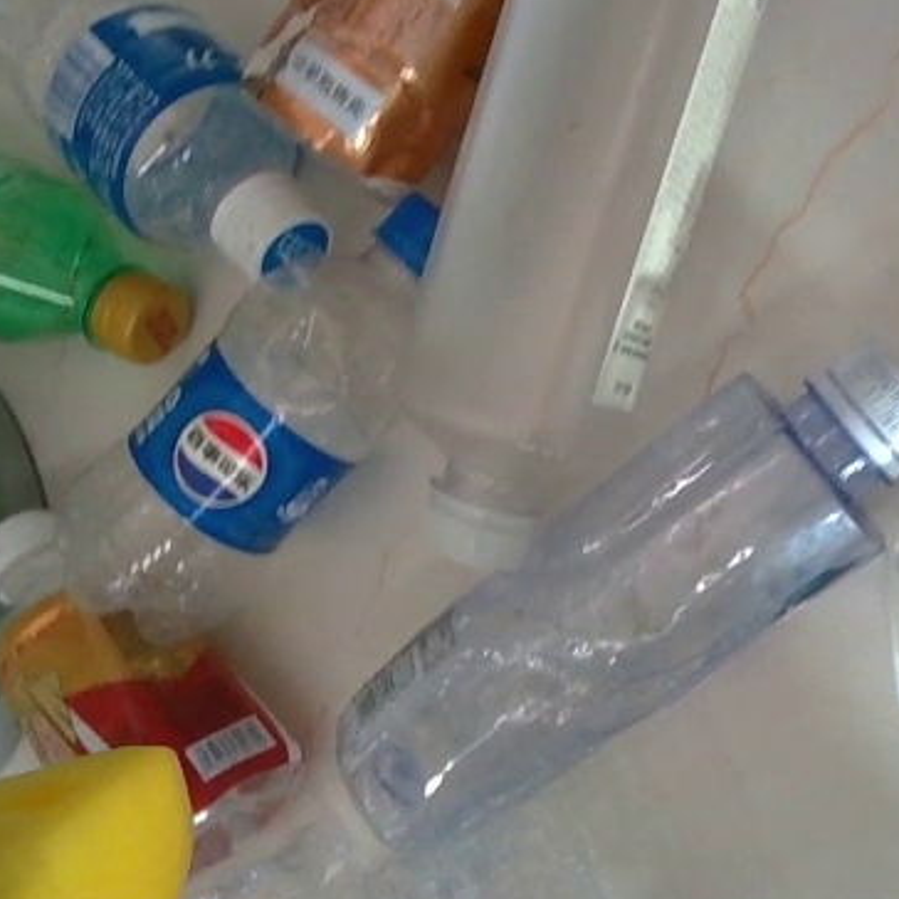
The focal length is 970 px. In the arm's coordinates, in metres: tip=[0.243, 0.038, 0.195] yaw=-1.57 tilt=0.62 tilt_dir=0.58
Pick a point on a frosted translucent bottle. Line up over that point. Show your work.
Frosted translucent bottle: at (734, 517)
Spot straight below the gripper: (822, 603)
Gap right in the image: about -0.013 m
Gap up in the image: about 0.025 m
Image right, in the arm's axes = (cos(yaw), sin(yaw)) = (cos(-1.57), sin(-1.57)) = (0.001, -1.000)
Image up, in the arm's axes = (-sin(yaw), cos(yaw)) = (1.000, 0.001)
Move = gap right * image right + gap up * image up = -0.013 * (0.001, -1.000) + 0.025 * (1.000, 0.001) = (0.025, 0.013) m
Goal = tip + move = (0.243, 0.038) + (0.025, 0.013) = (0.268, 0.051) m
Length of the move = sqrt(0.025^2 + 0.013^2) = 0.028 m
Lined up to begin with (within 0.02 m)? 0.028 >= 0.02, so no
